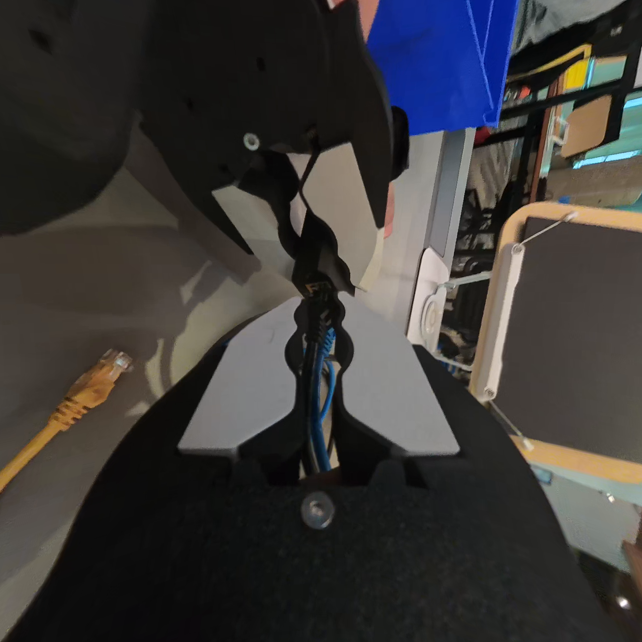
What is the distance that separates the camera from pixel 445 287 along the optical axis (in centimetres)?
53.7

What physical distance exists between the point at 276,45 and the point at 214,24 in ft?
0.06

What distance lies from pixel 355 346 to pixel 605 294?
0.43m

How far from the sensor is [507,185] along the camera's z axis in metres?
2.46

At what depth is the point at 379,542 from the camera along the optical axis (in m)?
0.04

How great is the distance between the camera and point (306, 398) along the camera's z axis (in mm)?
121

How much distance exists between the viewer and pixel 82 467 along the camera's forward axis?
0.466ft

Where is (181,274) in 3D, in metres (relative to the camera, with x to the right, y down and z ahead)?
(-0.086, -0.029, 0.167)

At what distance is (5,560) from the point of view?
12.5cm

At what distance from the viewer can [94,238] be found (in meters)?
0.13

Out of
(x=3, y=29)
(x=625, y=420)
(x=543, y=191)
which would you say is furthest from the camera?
(x=543, y=191)

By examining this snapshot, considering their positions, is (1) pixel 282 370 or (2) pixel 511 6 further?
(2) pixel 511 6

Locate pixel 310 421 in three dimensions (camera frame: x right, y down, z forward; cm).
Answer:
(-0.5, 4.2, 11.6)

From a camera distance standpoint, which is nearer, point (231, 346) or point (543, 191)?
point (231, 346)

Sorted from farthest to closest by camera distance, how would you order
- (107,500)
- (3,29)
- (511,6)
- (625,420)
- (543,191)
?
(543,191), (625,420), (511,6), (107,500), (3,29)

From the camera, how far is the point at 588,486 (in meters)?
4.46

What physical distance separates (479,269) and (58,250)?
6.465ft

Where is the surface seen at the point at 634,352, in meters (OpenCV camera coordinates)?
(0.395, 0.039, 0.348)

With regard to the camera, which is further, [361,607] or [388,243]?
[388,243]

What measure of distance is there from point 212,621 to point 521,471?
63 millimetres

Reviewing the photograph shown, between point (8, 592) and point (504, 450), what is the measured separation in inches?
8.69

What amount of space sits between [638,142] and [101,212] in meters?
7.64

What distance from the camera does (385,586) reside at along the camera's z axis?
0.134ft
